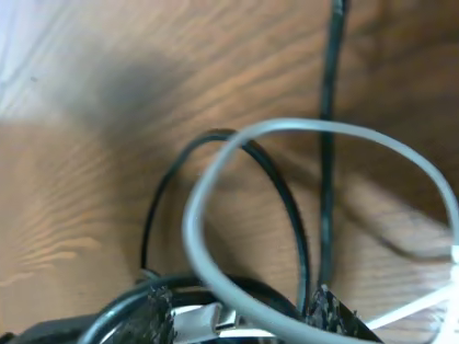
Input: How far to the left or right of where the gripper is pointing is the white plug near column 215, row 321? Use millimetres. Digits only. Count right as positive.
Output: -7
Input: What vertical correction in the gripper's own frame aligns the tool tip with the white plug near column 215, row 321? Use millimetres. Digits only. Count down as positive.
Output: 30
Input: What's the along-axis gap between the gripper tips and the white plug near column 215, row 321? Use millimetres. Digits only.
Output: 33
